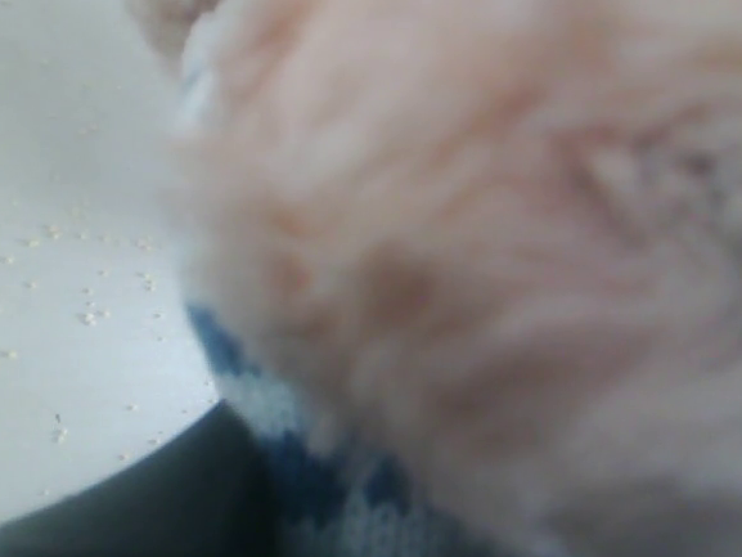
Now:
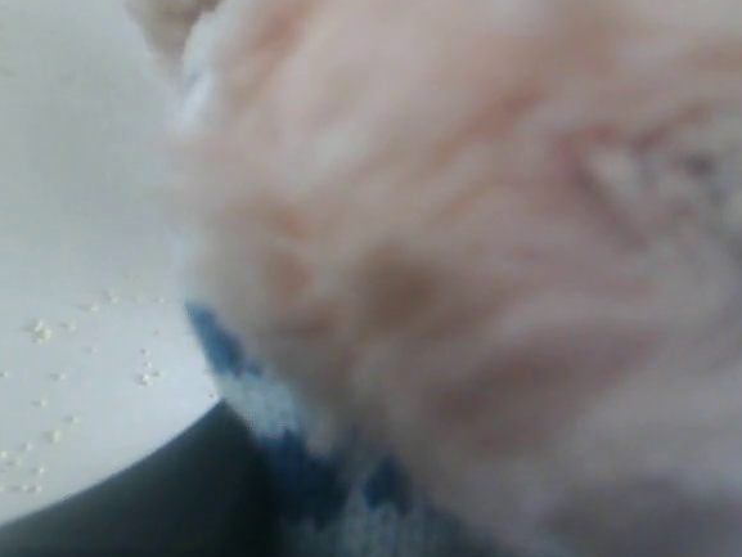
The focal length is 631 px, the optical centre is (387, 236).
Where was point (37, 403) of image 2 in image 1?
out of view
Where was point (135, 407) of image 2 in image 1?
[79, 346]
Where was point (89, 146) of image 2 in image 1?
[29, 77]
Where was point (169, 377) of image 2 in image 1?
[115, 319]
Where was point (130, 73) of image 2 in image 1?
[75, 6]
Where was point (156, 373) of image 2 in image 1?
[101, 314]
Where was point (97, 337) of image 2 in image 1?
[37, 274]
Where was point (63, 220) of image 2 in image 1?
[1, 152]
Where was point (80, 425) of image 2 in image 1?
[18, 361]
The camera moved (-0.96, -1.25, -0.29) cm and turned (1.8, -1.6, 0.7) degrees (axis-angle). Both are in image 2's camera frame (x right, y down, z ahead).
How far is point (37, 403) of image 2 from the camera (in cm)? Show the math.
Same point in image 1: out of view, so can't triangulate
Depth: about 17.7 cm
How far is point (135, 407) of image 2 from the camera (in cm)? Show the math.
Same point in image 1: (79, 346)
Lens distortion: small
Corrected for the turn = (79, 346) rotated by (-1.8, 1.6, -0.7) degrees = (100, 369)
Parallax in y = 369 - 407 = -38 px
Pixels from centre = 369 - 236 = 133 px
Depth = (focal length * move down - pixels from centre * move ahead) / parallax = (631 * (-1.25) - 133 * (-0.29)) / (-38) = (-788.75 - (-38.57)) / (-38) = -750.18 / (-38) = 19.7 cm
